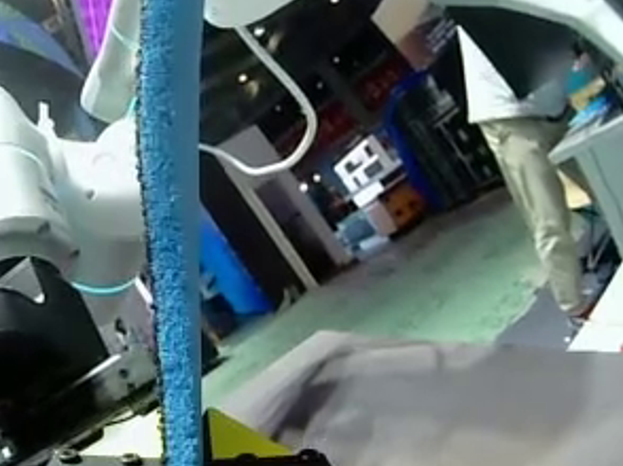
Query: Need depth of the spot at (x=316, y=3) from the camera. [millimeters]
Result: 6413 millimeters
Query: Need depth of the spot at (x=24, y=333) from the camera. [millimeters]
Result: 139 millimeters
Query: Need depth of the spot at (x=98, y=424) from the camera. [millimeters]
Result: 172 millimeters
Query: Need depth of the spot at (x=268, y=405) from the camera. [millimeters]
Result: 632 millimeters
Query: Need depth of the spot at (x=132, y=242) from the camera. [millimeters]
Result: 329 millimeters
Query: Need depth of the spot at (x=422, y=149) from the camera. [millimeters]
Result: 5713 millimeters
